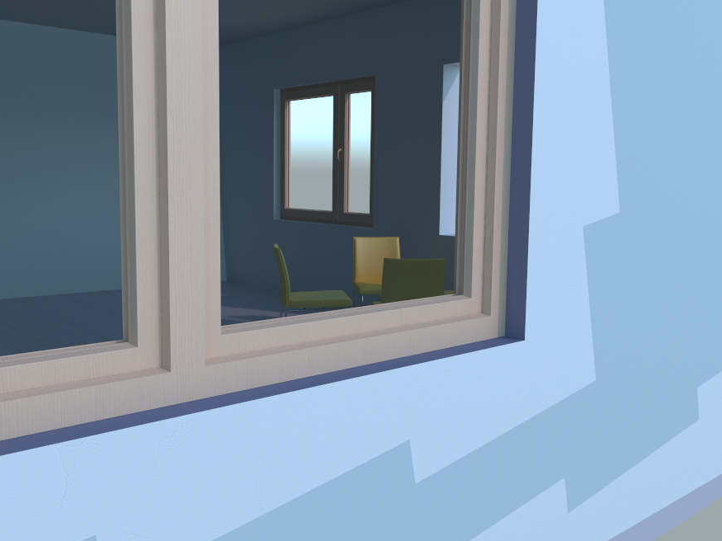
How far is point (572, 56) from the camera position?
194 centimetres

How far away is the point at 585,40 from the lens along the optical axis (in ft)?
6.48

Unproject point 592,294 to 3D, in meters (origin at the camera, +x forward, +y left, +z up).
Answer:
(2.12, -0.67, -0.07)

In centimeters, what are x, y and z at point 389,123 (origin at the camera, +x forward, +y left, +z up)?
(587, -23, 119)

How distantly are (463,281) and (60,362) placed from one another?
1.05 m

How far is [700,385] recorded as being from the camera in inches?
105

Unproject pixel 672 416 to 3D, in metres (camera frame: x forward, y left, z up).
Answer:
(2.54, -1.08, -0.51)

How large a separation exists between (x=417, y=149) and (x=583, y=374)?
3720 mm

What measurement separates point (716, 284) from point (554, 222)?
107 cm

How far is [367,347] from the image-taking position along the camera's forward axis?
1.66 m

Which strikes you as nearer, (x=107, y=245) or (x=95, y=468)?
(x=95, y=468)

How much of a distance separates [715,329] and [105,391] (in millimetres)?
2265

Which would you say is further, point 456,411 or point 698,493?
point 698,493

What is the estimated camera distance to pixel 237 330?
57.9 inches

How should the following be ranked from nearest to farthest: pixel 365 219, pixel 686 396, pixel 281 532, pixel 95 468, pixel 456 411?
1. pixel 95 468
2. pixel 281 532
3. pixel 456 411
4. pixel 686 396
5. pixel 365 219

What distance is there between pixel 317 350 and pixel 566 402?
2.91 ft

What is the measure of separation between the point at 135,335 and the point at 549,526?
1.37 meters

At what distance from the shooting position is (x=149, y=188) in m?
1.31

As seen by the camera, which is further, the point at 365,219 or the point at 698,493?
the point at 365,219

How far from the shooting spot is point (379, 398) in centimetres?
161

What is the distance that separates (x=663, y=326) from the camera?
2.43 m

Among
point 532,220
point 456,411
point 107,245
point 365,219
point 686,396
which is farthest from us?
point 107,245

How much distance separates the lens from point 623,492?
2363 millimetres
